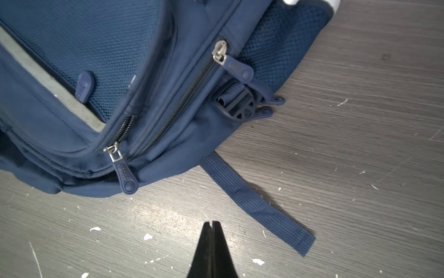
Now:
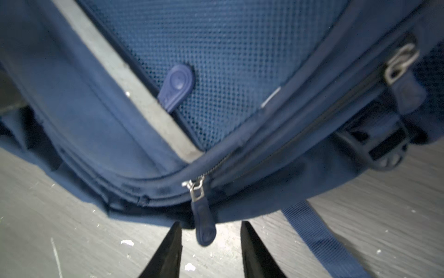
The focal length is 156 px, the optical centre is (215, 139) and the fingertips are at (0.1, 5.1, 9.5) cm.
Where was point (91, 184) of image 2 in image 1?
[49, 170]
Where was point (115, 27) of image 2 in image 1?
[44, 55]
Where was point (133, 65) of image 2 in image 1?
[58, 77]
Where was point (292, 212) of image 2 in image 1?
[215, 172]
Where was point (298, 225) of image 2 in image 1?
[221, 181]
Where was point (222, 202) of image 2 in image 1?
[145, 166]
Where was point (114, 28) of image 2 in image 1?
[44, 55]
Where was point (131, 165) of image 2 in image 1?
[68, 143]
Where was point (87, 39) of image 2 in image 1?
[26, 65]
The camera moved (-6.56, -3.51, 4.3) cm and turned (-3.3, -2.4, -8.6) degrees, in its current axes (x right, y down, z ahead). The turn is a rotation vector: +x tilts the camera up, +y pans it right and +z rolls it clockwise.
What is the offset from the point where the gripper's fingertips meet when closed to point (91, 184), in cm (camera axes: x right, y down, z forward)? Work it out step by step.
Same point in image 1: (49, 170)
Lens distortion: small
Corrected for the turn = (49, 170) rotated by (3.3, 2.4, 8.6) degrees = (61, 136)
Shift in y = 136 - 184 = -48 px
Pixels from centre = 136 - 139 = -3 px
Depth = (focal length × move down - pixels from centre × move ahead) / shift = (156 × (-3.51) - (-3) × 4.3) / (-48) = (-547.56 - (-12.9)) / (-48) = -534.66 / (-48) = 11.1 cm
Right of the camera ≈ -8.8 cm
Down from the camera ≈ 3.0 cm
Offset = (right, down, depth) - fingertips = (-8.8, 3.0, 11.1) - (0.1, 5.1, 9.5) = (-8.9, -2.1, 1.6) cm
Between the fingers? no
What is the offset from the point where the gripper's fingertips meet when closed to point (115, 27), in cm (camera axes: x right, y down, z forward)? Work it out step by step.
Same point in image 1: (44, 55)
Lens distortion: small
Corrected for the turn = (44, 55) rotated by (3.3, 2.4, 8.6) degrees = (67, 23)
Shift in x = 67 - 115 = -48 px
Pixels from centre = 67 - 215 = -148 px
Depth = (focal length × move right - pixels from centre × move ahead) / shift = (156 × (-6.56) - (-148) × 4.3) / (-48) = (-1023.36 - (-636.4)) / (-48) = -386.96 / (-48) = 8.1 cm
Right of the camera ≈ -5.3 cm
Down from the camera ≈ -5.5 cm
Offset = (right, down, depth) - fingertips = (-5.3, -5.5, 8.1) - (0.1, 5.1, 9.5) = (-5.4, -10.6, -1.4) cm
Between the fingers? no
